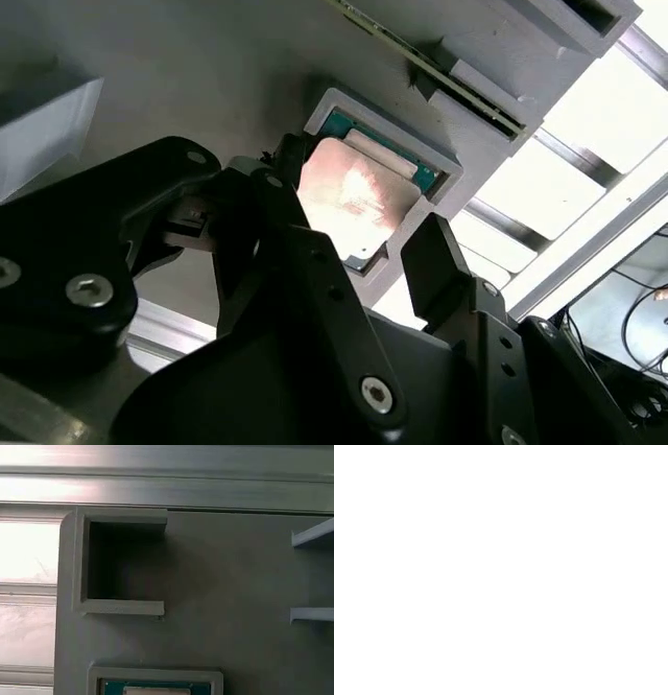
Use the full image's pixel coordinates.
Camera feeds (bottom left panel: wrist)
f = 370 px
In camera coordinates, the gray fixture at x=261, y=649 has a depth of 17.1 centimeters.
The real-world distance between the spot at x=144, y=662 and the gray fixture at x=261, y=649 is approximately 5.4 centimeters.
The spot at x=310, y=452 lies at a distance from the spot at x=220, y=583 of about 7.8 centimeters.
